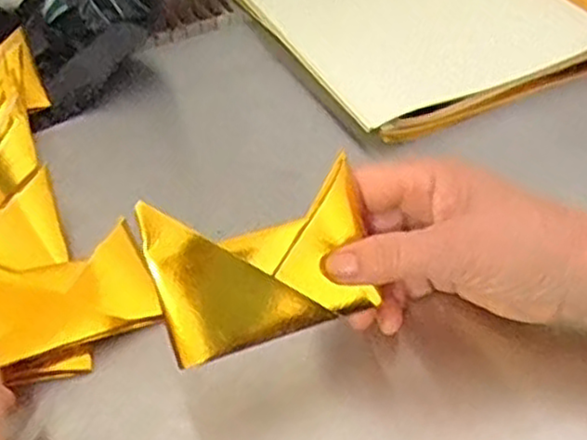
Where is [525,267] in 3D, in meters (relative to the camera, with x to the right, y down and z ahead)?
(0.100, 0.021, 0.315)

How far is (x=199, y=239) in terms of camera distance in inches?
12.76

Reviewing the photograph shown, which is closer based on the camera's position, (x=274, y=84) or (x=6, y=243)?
(x=6, y=243)

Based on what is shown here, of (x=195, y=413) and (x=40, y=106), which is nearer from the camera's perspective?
(x=195, y=413)

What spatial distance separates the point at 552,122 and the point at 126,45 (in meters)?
0.31

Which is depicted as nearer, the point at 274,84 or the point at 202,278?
the point at 202,278

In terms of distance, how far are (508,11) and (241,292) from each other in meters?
0.40

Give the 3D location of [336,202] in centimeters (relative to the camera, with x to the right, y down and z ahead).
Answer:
(2.1, -0.8, 35.6)

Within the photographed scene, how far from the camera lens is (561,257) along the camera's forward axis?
31.3 cm

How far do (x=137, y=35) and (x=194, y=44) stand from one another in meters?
0.07

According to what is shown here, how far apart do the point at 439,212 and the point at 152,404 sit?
0.542ft

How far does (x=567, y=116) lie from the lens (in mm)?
494

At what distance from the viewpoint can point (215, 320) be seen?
0.33m

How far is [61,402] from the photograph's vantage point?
36.2 cm

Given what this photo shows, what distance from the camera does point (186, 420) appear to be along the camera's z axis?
13.77 inches

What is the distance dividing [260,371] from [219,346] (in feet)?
0.18

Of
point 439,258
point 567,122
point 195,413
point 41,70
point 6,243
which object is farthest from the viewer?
point 41,70

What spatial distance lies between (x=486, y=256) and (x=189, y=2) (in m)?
0.42

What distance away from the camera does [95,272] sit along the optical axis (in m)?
0.40

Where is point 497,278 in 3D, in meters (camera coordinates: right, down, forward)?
(0.088, 0.025, 0.317)

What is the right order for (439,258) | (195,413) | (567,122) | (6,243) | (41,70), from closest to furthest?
(439,258) → (195,413) → (6,243) → (567,122) → (41,70)

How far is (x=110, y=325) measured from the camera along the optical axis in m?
0.38

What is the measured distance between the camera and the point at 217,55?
0.60 metres
